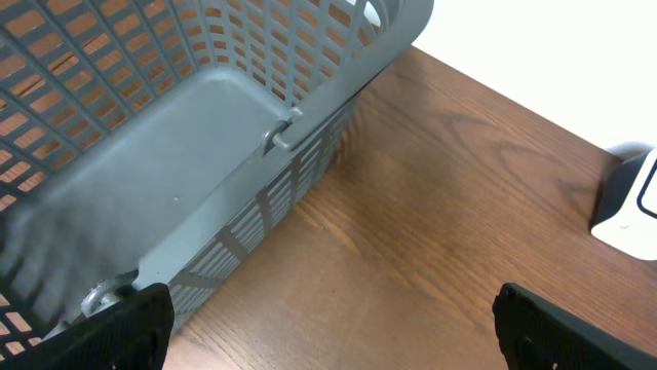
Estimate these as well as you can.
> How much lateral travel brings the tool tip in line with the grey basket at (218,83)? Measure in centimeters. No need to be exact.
Left by 16 centimeters
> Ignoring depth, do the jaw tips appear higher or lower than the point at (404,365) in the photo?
Higher
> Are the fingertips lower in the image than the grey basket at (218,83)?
Yes
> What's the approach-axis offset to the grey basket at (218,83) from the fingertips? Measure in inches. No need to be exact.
16 inches
